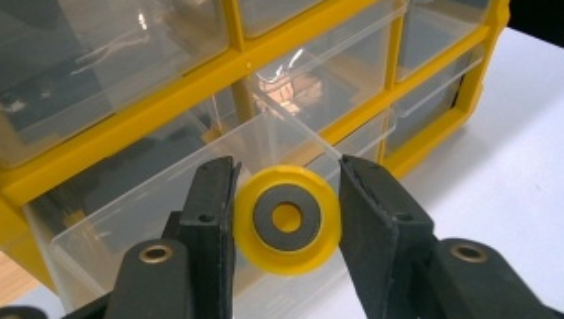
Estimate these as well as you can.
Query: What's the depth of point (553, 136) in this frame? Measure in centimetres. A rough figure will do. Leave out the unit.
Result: 42
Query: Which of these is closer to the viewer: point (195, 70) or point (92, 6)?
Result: point (92, 6)
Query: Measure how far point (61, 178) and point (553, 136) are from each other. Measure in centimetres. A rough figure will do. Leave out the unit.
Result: 45
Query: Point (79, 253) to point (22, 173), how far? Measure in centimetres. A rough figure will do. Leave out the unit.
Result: 4
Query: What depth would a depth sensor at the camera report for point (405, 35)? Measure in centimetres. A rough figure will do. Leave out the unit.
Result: 28
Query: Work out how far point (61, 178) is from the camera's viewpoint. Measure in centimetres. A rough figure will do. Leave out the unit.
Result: 16
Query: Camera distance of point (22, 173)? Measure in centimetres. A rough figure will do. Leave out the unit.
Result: 15
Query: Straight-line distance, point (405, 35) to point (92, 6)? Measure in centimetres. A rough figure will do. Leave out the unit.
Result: 21
